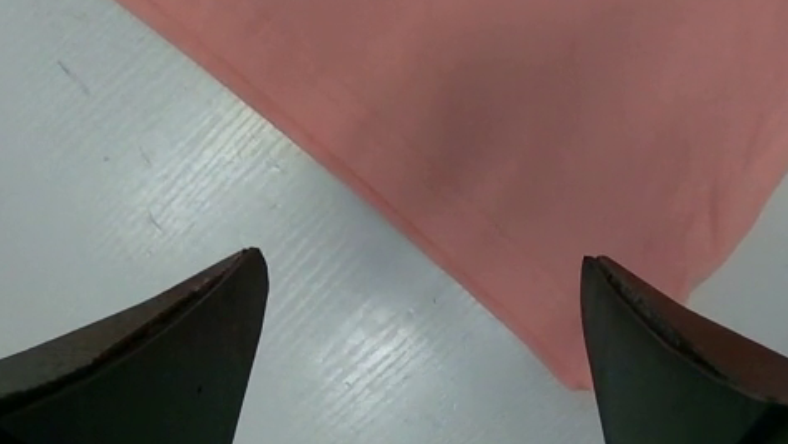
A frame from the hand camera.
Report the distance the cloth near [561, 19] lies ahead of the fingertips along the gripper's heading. about 14.8 cm
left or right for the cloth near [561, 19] right
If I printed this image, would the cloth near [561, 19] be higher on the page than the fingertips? yes
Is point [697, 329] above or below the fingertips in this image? below
